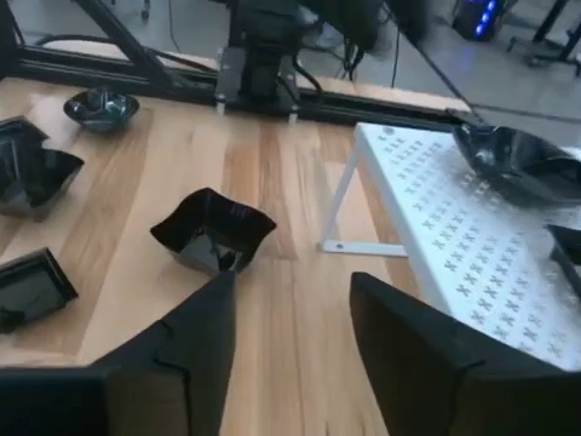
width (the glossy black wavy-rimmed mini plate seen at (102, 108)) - 8.0 cm
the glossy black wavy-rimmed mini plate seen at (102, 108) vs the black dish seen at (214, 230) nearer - The black dish
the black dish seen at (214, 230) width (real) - 8.4 cm
